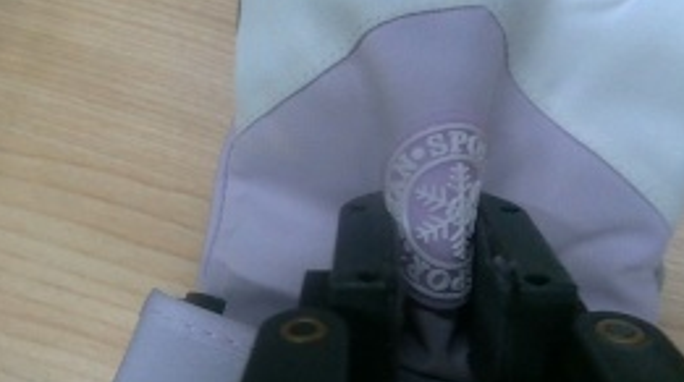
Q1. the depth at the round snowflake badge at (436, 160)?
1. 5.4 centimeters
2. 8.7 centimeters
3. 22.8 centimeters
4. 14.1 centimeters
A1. 2. 8.7 centimeters

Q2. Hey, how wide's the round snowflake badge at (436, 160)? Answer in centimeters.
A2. 1.4 centimeters

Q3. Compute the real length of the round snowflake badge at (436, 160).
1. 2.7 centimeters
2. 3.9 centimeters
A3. 1. 2.7 centimeters

